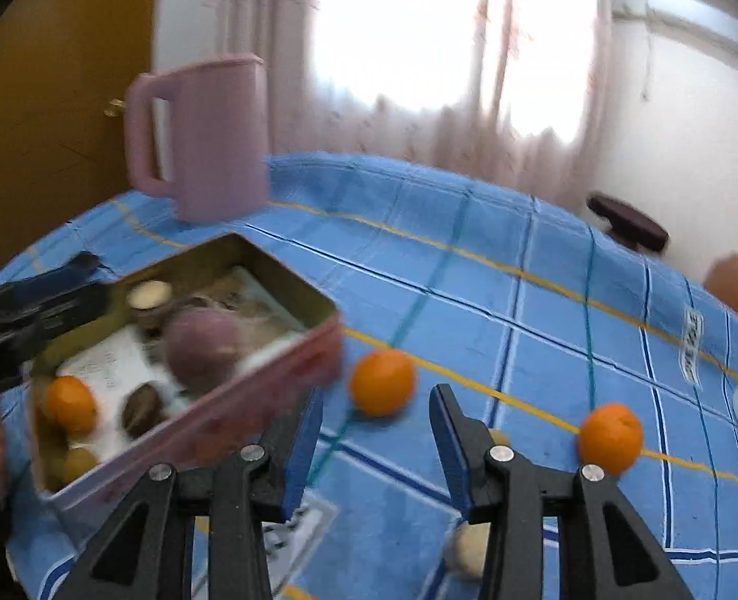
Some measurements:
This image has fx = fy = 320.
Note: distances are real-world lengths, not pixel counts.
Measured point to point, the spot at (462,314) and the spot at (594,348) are 12.6 cm apart.
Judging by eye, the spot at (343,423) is 16.9 cm from the camera.
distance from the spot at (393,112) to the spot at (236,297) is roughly 109.8 cm
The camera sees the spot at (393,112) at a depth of 105.7 cm.
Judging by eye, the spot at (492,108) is 117.2 cm from the camera.
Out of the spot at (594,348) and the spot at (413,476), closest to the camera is the spot at (413,476).
